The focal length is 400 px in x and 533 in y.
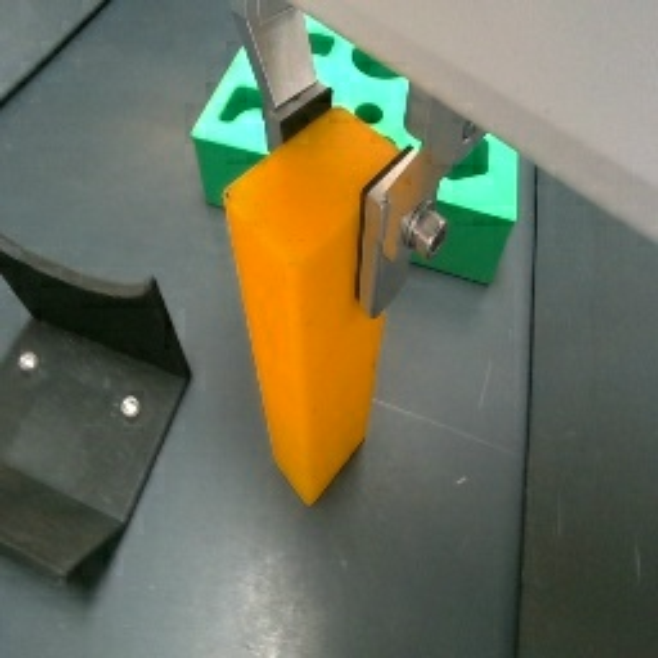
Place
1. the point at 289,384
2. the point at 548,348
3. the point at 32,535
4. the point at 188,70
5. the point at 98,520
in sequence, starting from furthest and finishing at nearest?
the point at 188,70, the point at 548,348, the point at 98,520, the point at 32,535, the point at 289,384

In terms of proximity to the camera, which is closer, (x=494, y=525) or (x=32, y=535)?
(x=32, y=535)

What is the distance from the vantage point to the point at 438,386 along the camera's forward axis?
0.26 m

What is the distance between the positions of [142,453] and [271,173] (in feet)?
0.53

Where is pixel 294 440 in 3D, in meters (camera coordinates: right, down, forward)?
(-0.014, 0.042, 0.200)

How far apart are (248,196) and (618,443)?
200 millimetres

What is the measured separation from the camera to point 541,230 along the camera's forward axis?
30.8 cm

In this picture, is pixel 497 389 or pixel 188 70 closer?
pixel 497 389

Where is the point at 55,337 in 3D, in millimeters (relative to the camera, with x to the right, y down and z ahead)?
(-178, 5, 266)

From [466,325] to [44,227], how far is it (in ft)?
1.09

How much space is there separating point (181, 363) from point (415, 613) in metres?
0.17

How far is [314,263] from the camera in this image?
125mm

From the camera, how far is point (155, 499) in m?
0.23

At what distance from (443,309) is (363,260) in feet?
0.55

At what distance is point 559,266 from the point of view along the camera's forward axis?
278 mm

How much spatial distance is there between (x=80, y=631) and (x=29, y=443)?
0.292 feet

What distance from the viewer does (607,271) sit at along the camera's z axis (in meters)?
0.25

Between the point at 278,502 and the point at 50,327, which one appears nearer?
the point at 278,502

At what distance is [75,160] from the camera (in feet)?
1.16

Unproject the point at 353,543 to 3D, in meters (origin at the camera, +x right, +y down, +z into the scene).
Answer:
(0.017, 0.088, 0.219)

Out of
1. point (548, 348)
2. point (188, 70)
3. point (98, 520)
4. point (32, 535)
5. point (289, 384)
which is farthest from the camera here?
point (188, 70)

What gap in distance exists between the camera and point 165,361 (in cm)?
24.8

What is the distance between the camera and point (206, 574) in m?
0.21
